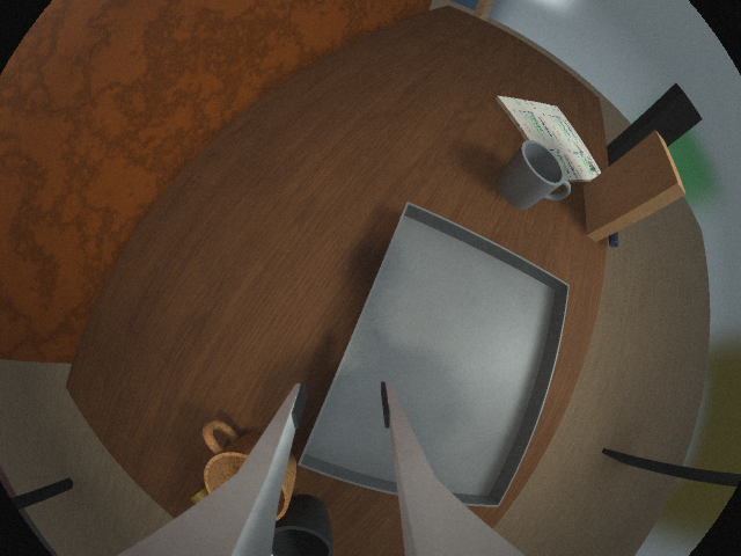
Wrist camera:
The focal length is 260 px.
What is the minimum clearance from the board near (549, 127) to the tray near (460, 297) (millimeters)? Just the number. 183
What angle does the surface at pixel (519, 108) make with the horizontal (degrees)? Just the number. 0
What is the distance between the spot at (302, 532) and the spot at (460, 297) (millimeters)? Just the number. 319
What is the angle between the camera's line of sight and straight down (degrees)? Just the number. 15
